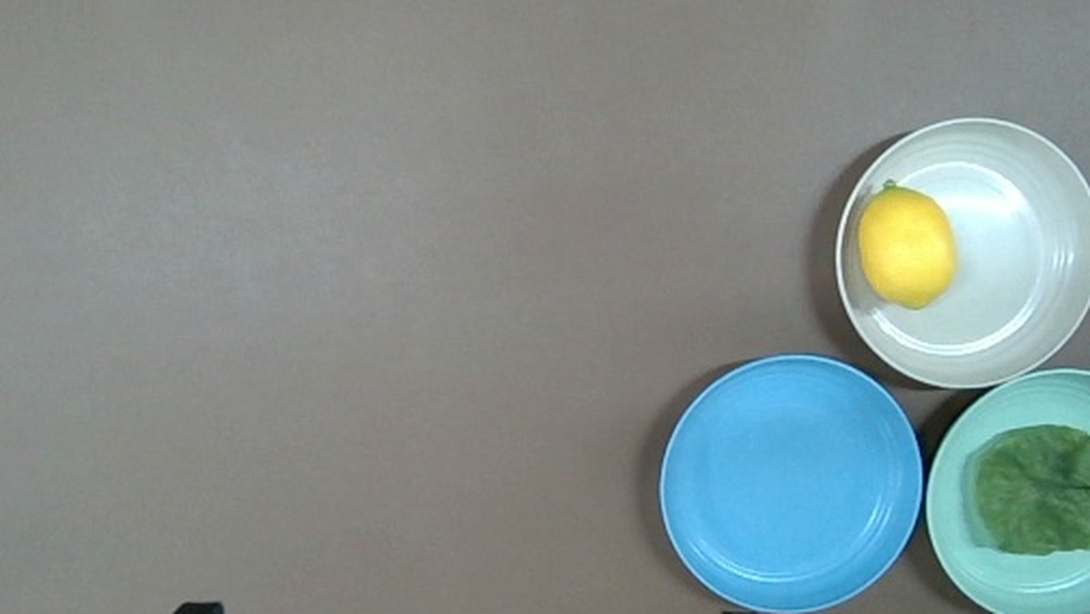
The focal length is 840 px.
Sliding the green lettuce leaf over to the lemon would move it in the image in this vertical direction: up.
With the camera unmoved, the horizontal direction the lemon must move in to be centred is left.
